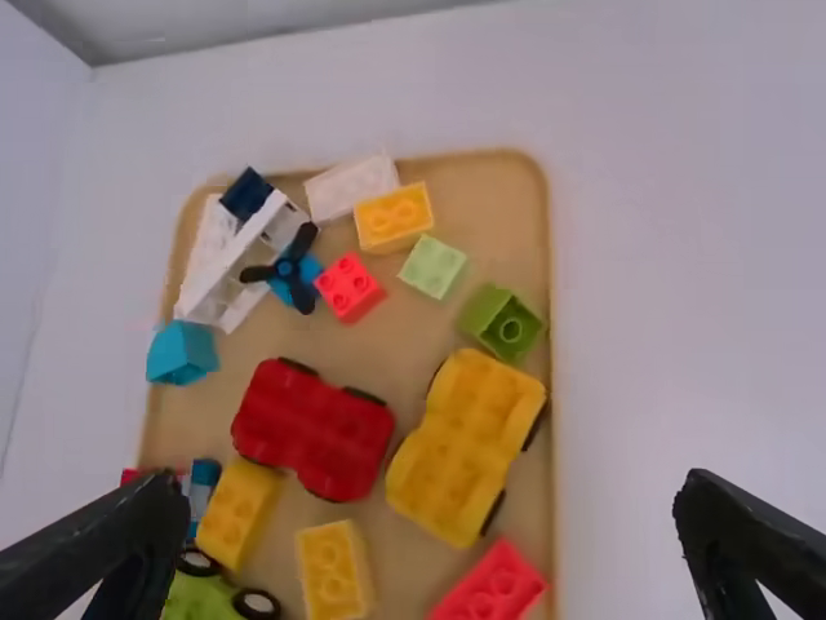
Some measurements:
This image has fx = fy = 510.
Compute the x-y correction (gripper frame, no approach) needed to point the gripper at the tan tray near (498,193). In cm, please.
Move 4.7 cm right and 0.1 cm up to align with the tan tray near (498,193).
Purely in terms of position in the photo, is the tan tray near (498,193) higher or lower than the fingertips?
The tan tray near (498,193) is higher in the photo.
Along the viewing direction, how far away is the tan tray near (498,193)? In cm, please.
32.0 cm, roughly.
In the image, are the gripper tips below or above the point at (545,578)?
In the image, the gripper tips are above the point at (545,578).
